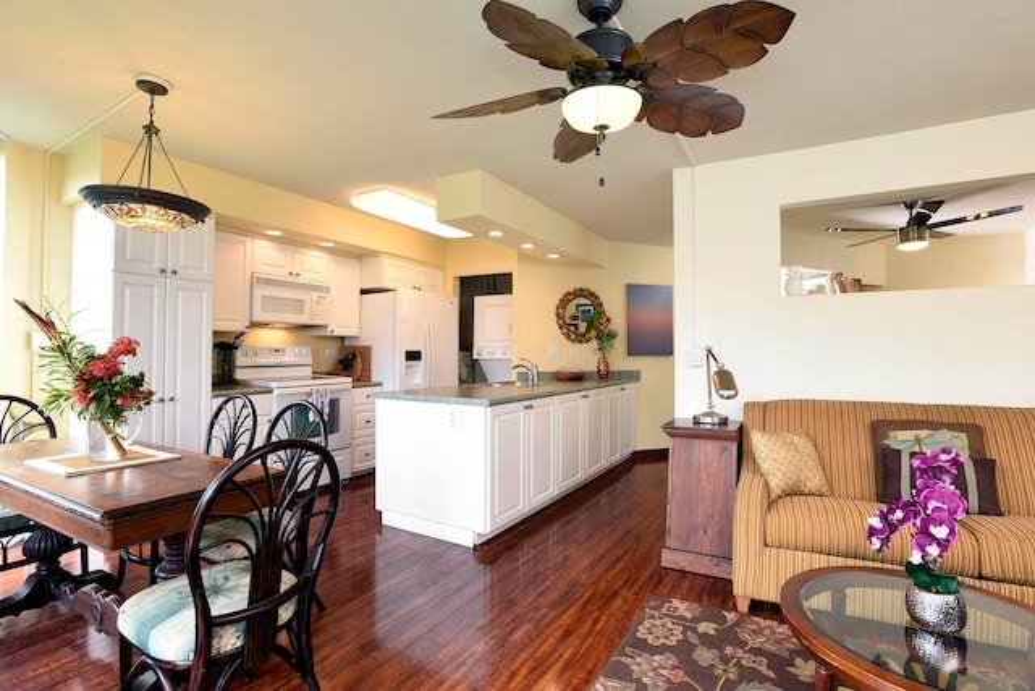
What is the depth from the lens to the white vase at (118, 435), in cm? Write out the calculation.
Opposite edges: (85, 430), (141, 430)
Physical span across the view ~ 22.5 cm
Span in the image = 141 - 85 = 56 px
Focal length ~ 510 px
Depth = focal length * physical span / span in the image = 510 * 22.5 / 56 = 204.9 cm
